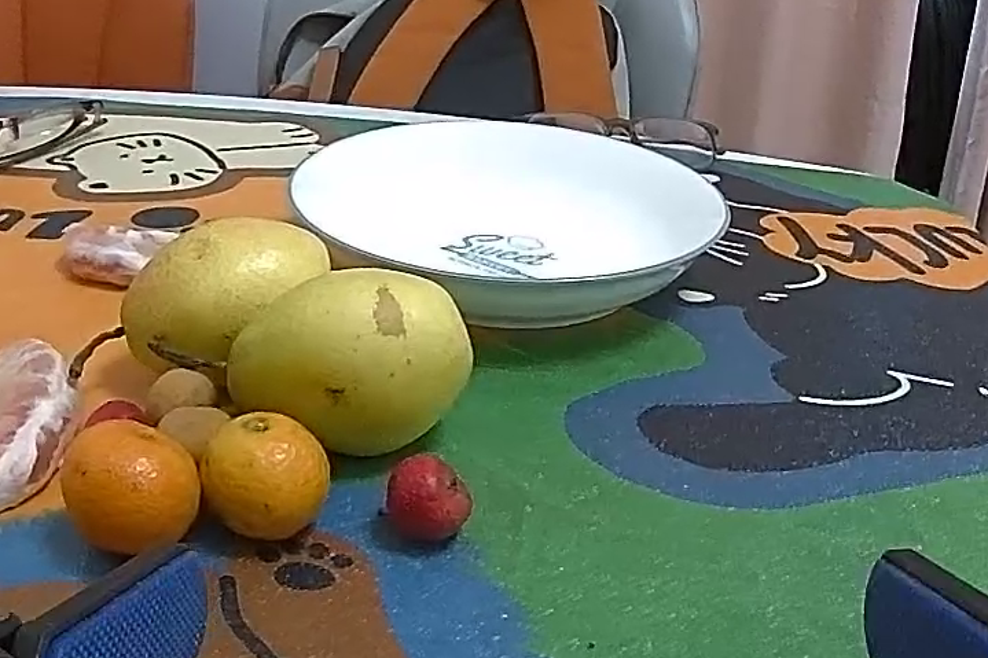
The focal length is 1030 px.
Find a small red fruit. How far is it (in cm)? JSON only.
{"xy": [422, 502], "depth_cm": 29.5}
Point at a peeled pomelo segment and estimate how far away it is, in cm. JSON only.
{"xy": [18, 401], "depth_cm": 31.7}
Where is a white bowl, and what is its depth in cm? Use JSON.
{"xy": [537, 223], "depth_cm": 51.9}
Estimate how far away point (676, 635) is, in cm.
27.5
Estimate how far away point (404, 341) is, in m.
0.32
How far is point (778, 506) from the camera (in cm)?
33.2
